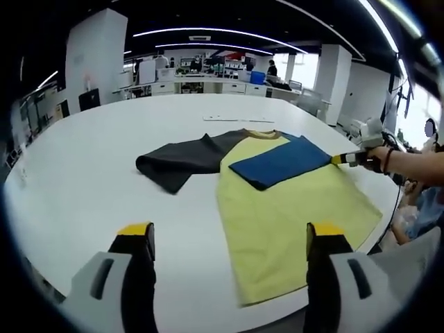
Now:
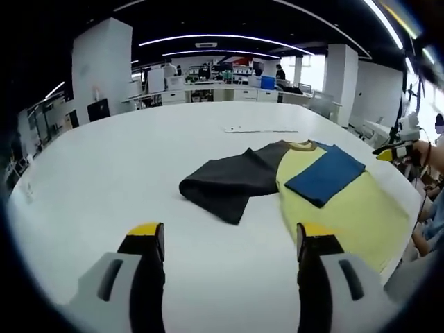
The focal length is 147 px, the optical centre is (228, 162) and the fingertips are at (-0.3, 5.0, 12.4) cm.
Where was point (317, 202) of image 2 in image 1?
[256, 184]
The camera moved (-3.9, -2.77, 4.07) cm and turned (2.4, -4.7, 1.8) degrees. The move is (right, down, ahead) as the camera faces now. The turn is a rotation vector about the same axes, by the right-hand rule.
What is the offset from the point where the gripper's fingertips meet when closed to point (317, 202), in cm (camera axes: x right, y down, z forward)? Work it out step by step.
Same point in image 1: (256, 184)
Lens distortion: too large to triangulate
Depth ≈ 22.4 cm
Right of the camera ≈ 16.1 cm
Down from the camera ≈ 7.2 cm
Offset = (right, down, depth) − fingertips = (16.1, 7.2, 22.4) − (-0.3, 5.0, 12.4) = (16.4, 2.2, 10.0) cm
Between the fingers? no
